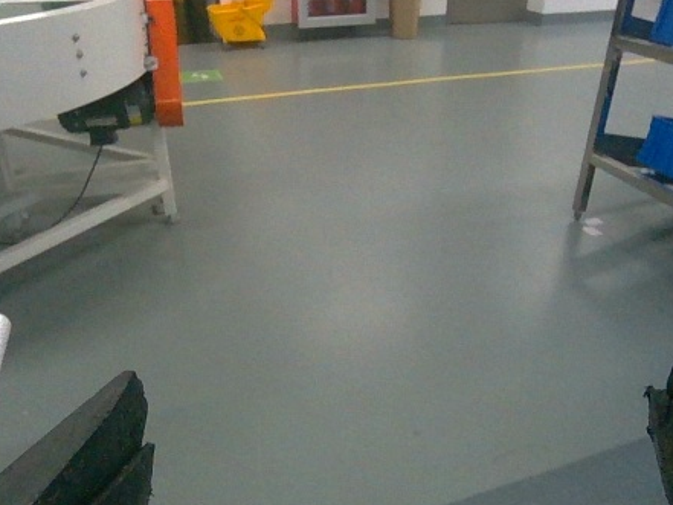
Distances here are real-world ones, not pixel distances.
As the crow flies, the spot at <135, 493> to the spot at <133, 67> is 1.92 m.
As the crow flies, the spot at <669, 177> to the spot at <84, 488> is 2.37 m.
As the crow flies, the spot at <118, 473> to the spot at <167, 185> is 2.30 m.
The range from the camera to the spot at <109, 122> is 1.98 m.
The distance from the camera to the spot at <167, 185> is 2.30 m.
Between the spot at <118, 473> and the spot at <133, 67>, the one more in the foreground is the spot at <118, 473>.
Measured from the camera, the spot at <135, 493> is 0.10 m away.
